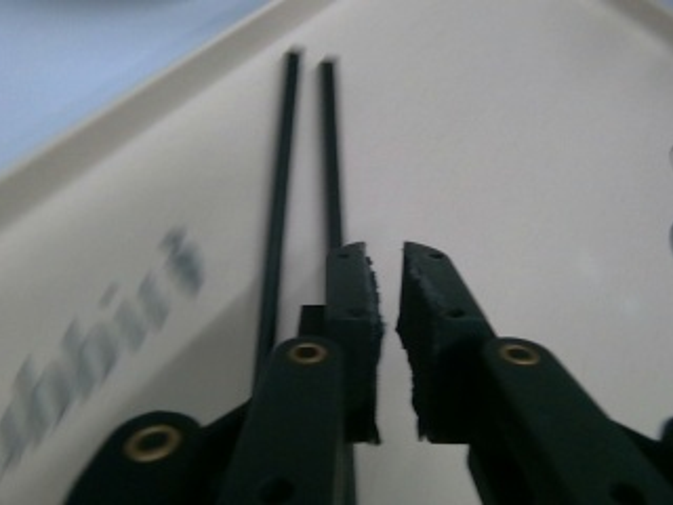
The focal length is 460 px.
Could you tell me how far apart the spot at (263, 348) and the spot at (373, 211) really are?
5.9 cm
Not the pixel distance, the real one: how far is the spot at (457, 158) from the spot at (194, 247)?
10.2 cm
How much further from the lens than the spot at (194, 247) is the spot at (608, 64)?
8.0 cm
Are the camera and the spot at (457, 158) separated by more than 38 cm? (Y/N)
N
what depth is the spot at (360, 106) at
17.6 cm
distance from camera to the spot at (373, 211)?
15.7 cm
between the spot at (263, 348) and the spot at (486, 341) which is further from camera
the spot at (263, 348)
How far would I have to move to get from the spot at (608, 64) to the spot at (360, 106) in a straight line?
13.6 cm
